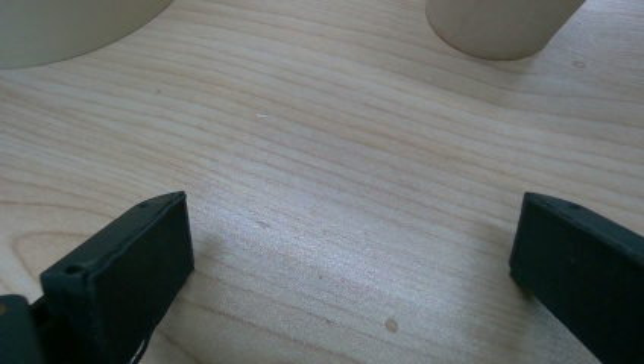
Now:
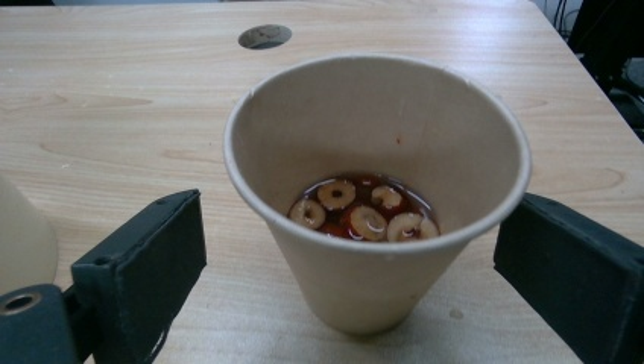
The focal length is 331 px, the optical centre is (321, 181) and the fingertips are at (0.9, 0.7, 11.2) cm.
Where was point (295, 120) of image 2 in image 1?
out of view
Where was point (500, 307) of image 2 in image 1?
[624, 68]
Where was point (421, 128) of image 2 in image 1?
out of view
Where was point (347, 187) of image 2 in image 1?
out of view
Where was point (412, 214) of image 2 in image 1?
out of view
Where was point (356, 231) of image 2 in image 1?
out of view
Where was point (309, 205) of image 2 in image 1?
out of view
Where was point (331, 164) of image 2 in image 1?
out of view
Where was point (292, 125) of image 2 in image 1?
out of view
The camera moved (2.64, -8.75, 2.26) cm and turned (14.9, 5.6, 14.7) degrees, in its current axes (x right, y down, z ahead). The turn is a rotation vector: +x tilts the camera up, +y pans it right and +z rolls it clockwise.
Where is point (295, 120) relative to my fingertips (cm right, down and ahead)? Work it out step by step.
In image 1: out of view, so can't triangulate
Estimated depth ≈ 11.9 cm
Right of the camera = (x - centre x) · depth / focal length = (295 - 321) · 11.9 / 331 = -0.9 cm
Down from the camera = (y - centre y) · depth / focal length = (120 - 181) · 11.9 / 331 = -2.2 cm
From the fingertips = (right, down, depth) - fingertips = (-0.9, -2.2, 11.9) - (0.9, 0.7, 11.2) = (-1.8, -2.9, 0.7) cm
If I closed now, would that point be between the fingertips? no
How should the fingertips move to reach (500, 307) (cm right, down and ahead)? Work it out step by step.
In image 1: (624, 68)
Lens distortion: small
Corrected for the turn = (624, 68) rotated by (-14.9, -5.6, -14.7) degrees = (529, 104)
Disparity in y = 104 - 307 = -203 px
Pixels from centre = 104 - 181 = -77 px
Depth = (focal length · move down - pixels from centre · move ahead) / disparity = (331 · (-8.75) - (-77) · 2.26) / (-203) = (-2896.25 - (-174.02)) / (-203) = -2722.23 / (-203) = 13.4 cm
Right of the camera = (x - centre x) · depth / focal length = (500 - 321) · 13.4 / 331 = 7.2 cm
Down from the camera = (y - centre y) · depth / focal length = (307 - 181) · 13.4 / 331 = 5.1 cm
From the fingertips = (right, down, depth) - fingertips = (7.2, 5.1, 13.4) - (0.9, 0.7, 11.2) = (6.3, 4.4, 2.2) cm
If I closed now, would that point be between the fingertips? no
